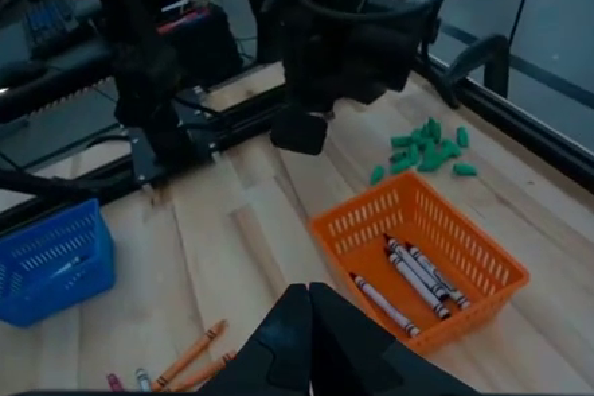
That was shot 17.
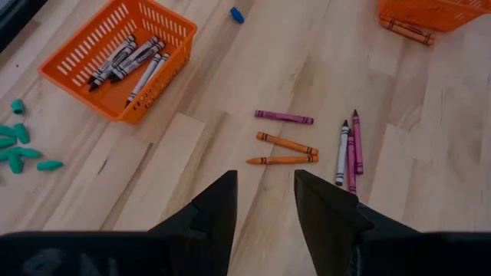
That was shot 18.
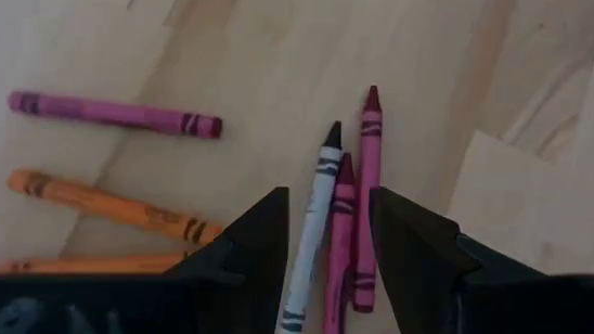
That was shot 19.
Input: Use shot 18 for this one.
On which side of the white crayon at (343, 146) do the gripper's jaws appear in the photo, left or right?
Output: left
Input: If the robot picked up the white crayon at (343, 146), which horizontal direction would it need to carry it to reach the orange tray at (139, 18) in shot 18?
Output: left
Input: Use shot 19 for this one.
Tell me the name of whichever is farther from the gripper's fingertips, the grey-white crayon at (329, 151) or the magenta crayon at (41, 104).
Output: magenta crayon
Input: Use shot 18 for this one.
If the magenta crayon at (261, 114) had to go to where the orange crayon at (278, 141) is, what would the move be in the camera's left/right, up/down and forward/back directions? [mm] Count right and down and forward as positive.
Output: (+21, +36, -10)
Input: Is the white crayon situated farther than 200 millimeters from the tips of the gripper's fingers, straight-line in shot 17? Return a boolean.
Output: true
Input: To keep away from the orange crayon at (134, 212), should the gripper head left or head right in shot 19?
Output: right
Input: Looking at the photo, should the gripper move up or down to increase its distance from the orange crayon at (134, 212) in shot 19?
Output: up
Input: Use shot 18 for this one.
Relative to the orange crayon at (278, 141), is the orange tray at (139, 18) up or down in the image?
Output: up
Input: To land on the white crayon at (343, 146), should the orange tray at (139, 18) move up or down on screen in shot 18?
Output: down
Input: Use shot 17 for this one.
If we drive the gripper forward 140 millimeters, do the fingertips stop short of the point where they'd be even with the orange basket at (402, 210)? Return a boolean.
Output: true
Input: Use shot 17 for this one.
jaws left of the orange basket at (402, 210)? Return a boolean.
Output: true
